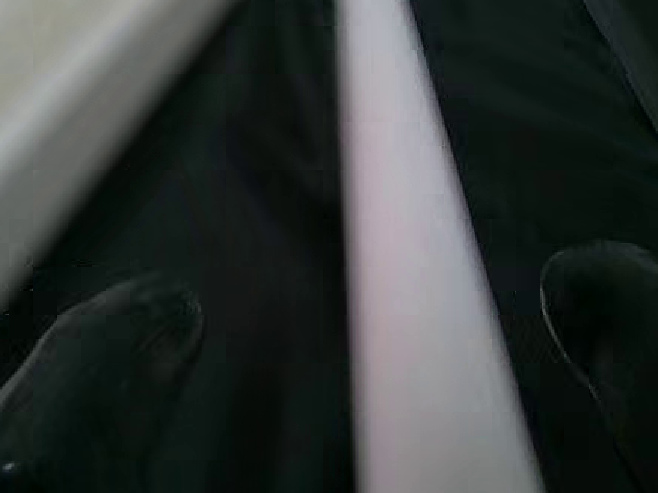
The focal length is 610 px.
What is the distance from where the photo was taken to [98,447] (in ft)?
0.21

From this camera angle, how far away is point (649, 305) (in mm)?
77

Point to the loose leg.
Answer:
(414, 273)

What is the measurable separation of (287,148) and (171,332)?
13.4 cm

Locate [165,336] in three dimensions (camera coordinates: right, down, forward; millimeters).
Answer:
(-22, 12, 83)

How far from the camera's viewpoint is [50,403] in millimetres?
62

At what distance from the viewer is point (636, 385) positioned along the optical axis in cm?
7.5

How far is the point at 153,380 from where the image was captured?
74 mm

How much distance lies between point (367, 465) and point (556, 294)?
0.05m

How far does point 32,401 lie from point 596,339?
0.231 ft

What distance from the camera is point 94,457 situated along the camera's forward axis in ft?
0.21

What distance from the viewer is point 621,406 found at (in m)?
0.08

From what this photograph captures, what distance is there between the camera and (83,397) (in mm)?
66

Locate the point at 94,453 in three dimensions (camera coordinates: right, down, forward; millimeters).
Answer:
(-25, 22, 64)
